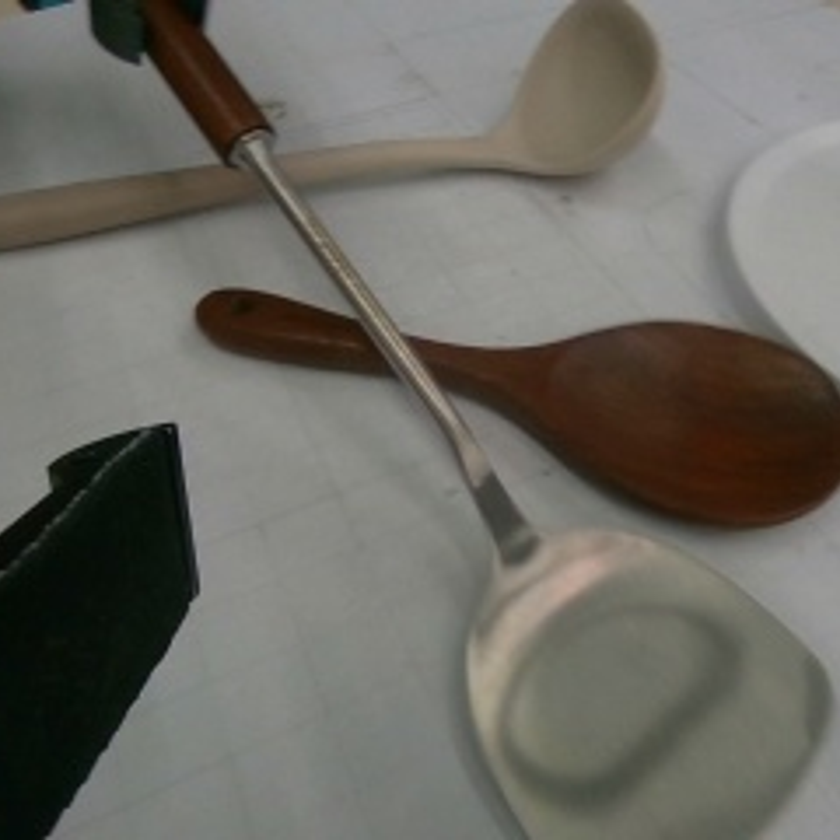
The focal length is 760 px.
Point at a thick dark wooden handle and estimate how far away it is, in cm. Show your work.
Location: (218, 103)
Opposite edges: (175, 89), (220, 56)
Apparent size = √((220 - 175)² + (89 - 56)²) = 56 px
Actual size ≈ 1.5 cm
Distance from the camera = focal length × actual size / apparent size = 760 × 1.5 / 56 = 20.4 cm
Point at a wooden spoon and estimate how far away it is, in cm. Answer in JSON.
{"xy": [694, 414], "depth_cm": 23.1}
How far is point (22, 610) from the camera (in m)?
0.062
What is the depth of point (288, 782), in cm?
17.3
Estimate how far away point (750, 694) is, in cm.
18.6
